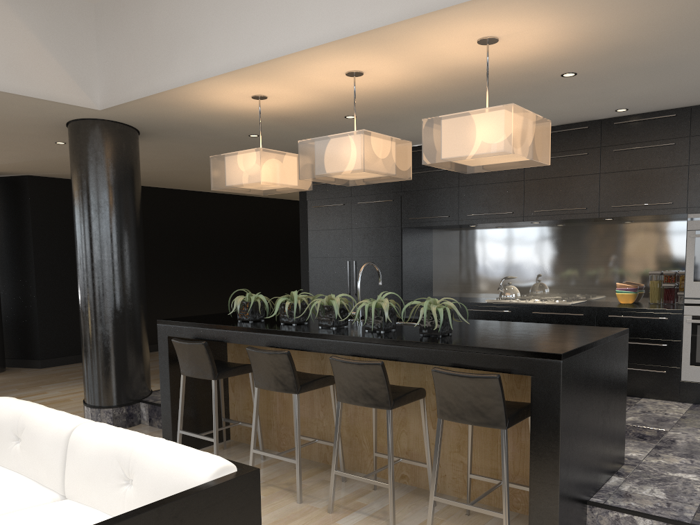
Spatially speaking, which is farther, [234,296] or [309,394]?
[234,296]

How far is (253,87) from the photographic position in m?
4.51

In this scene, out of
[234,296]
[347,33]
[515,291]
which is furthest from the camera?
[234,296]

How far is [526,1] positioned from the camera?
3.09m

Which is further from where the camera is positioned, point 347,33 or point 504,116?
point 347,33

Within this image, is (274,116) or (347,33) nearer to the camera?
(347,33)

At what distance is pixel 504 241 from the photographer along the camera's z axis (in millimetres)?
6969

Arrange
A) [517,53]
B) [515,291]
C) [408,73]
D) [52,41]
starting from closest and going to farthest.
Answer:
[517,53] < [408,73] < [52,41] < [515,291]

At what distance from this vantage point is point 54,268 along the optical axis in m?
8.91

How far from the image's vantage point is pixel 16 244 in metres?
8.77

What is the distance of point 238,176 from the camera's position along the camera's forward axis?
178 inches

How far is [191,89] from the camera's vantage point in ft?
14.9

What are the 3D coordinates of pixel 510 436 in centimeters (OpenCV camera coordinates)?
(95, 103, 353)

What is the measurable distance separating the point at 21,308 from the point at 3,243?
0.96m

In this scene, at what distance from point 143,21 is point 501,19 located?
273 centimetres

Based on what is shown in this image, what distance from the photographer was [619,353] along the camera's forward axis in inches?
139

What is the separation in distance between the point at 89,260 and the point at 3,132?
62.7 inches

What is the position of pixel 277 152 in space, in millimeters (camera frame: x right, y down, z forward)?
(-521, -784, 4512)

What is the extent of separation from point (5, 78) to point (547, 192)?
15.2 ft

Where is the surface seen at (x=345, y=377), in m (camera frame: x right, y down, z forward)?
(-0.03, 0.66, 3.44)

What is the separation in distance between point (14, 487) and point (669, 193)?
5252mm

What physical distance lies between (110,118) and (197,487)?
4187mm

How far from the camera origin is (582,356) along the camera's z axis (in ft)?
9.85
